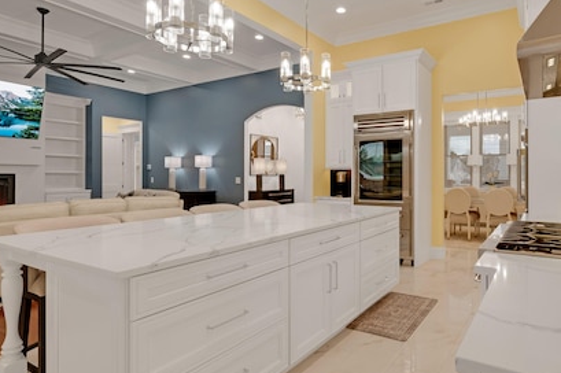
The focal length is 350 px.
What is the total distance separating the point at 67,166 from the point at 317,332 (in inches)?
300

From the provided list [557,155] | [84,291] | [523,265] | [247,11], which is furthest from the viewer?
[247,11]

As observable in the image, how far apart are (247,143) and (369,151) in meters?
3.22

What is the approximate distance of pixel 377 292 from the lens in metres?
3.03

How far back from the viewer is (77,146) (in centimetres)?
828

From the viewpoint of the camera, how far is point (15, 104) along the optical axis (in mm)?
7052

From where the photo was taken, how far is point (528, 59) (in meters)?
1.20

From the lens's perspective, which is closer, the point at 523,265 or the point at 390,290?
the point at 523,265

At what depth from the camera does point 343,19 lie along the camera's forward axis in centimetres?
487

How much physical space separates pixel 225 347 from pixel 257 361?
26 centimetres

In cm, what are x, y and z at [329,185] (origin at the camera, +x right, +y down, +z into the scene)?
(87, -1, 566)

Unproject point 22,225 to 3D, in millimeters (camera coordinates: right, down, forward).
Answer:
(-1481, 228, 2392)

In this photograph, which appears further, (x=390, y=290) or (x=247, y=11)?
(x=247, y=11)

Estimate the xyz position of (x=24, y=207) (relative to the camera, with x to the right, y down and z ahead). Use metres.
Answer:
(-2.33, 0.19, 3.78)

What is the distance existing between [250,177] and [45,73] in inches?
168

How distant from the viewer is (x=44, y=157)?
7507mm

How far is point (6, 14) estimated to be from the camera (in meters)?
5.61

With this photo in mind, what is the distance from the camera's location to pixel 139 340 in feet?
4.54

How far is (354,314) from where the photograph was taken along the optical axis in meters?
2.66

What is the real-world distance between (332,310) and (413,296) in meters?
1.35

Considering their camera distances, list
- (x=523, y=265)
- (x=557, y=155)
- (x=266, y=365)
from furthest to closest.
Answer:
1. (x=557, y=155)
2. (x=266, y=365)
3. (x=523, y=265)

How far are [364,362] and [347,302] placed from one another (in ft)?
1.48

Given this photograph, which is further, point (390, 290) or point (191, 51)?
point (390, 290)
